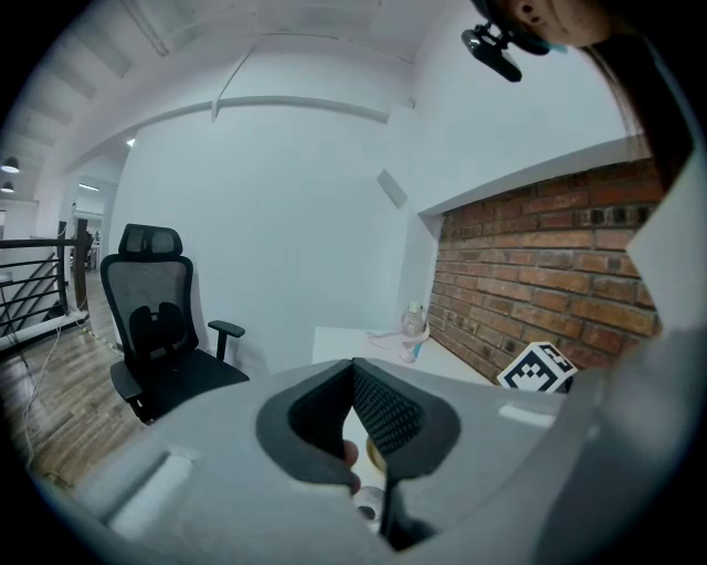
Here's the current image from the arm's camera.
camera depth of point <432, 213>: 815 millimeters
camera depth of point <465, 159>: 485 millimeters
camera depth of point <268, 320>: 918 millimeters
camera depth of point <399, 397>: 63 millimeters
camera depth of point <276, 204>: 855 millimeters
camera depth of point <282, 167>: 830 millimeters
